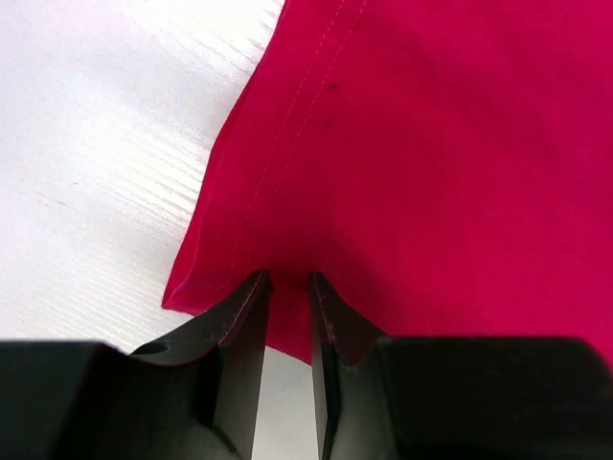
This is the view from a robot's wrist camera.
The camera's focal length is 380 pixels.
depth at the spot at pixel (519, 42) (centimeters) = 12.4
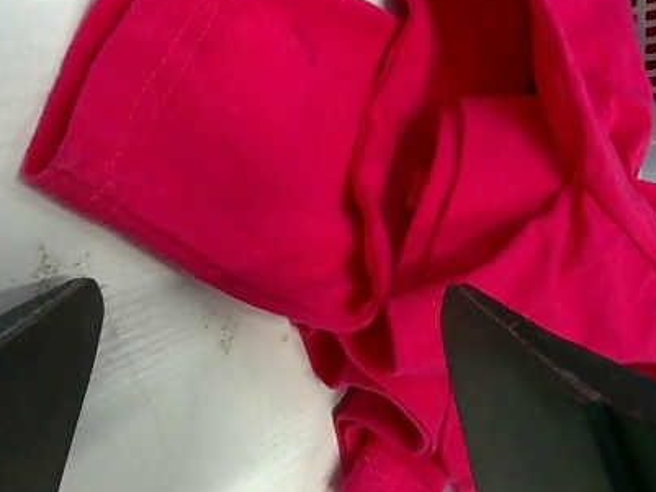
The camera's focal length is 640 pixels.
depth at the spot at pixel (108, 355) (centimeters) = 15.2
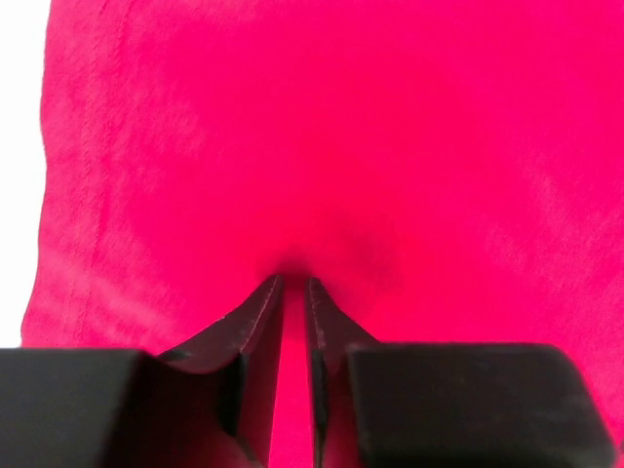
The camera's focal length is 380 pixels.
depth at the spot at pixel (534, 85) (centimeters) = 12.9
